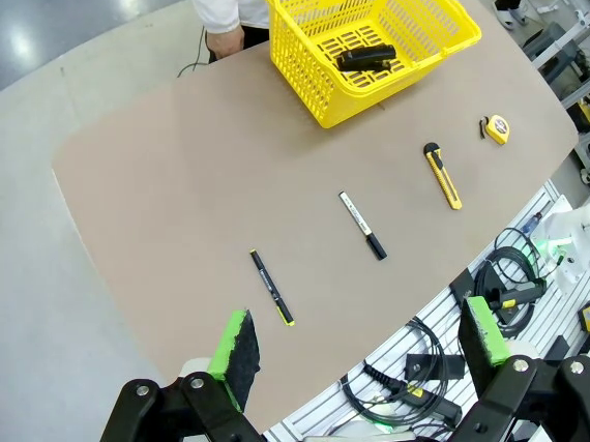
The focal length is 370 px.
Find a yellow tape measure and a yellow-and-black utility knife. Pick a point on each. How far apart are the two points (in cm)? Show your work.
Yellow tape measure: pixel (496, 127), depth ~ 79.2 cm
Yellow-and-black utility knife: pixel (443, 174), depth ~ 72.1 cm
Difference in the image plane ~ 19.3 cm
Depth difference = 79.2 - 72.1 = 7.1 cm
Distance = sqrt(difference in the image plane**2 + depth difference**2) = sqrt(19.3**2 + 7.1**2) = 20.6 cm
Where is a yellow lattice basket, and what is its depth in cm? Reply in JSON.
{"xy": [366, 28], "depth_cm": 78.9}
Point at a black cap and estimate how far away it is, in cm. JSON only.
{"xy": [376, 246], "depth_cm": 63.8}
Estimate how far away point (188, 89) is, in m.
0.64
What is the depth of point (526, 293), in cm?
82.5
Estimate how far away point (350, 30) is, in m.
0.77
